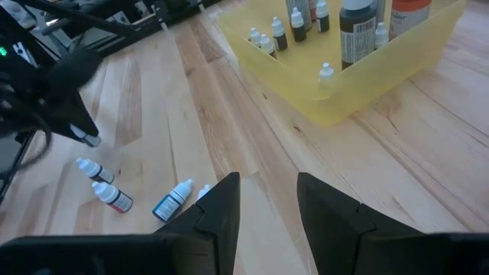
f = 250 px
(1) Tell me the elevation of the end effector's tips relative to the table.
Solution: The drop is 0.112 meters.
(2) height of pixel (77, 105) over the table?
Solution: Its height is 0.073 meters.
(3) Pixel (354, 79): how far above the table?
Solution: Its height is 0.049 meters.
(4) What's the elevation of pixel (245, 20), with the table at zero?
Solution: Its height is 0.048 meters.
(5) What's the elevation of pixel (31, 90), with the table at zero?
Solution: Its height is 0.119 meters.
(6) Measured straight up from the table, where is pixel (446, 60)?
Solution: It's 0.000 meters up.
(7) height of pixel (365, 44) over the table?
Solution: Its height is 0.043 meters.
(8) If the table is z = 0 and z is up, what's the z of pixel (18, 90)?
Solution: Its height is 0.127 meters.
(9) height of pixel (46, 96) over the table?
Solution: It's 0.107 meters up.
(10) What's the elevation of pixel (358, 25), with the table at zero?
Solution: It's 0.067 meters up.
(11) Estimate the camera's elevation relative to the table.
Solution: It's 0.204 meters up.
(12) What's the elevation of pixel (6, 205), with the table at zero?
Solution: Its height is 0.000 meters.
